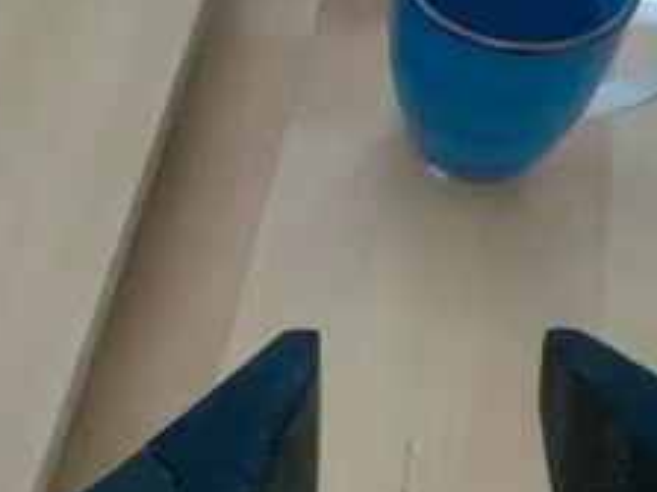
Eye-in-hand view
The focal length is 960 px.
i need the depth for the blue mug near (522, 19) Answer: Approximately 37.1 centimeters
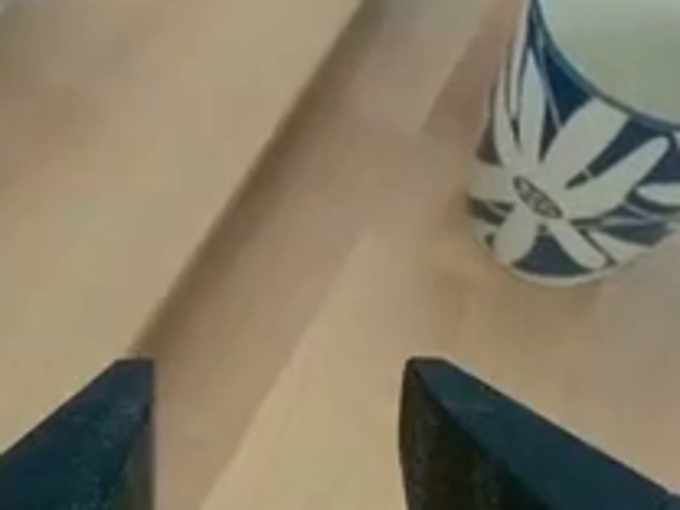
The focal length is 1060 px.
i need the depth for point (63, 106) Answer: Approximately 36.0 centimeters
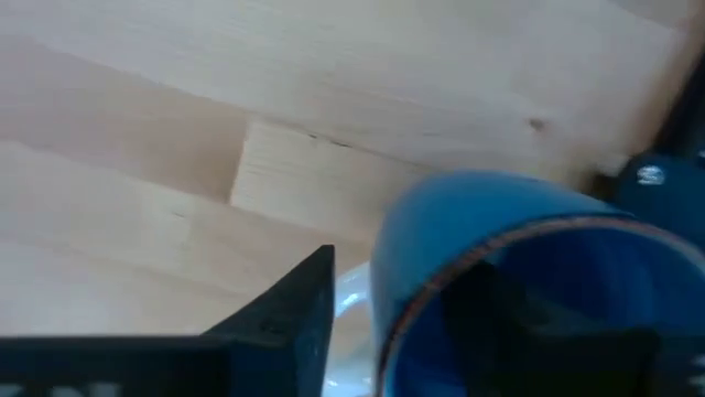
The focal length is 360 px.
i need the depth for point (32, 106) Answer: Approximately 15.9 centimeters
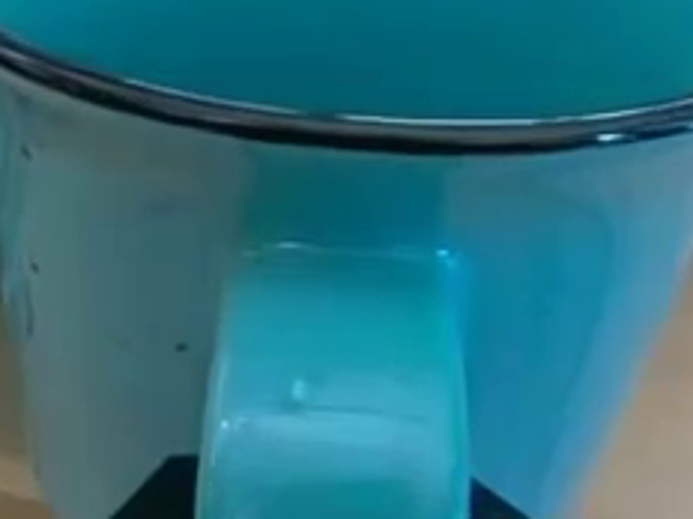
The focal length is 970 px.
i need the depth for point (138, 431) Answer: Approximately 11.4 centimeters
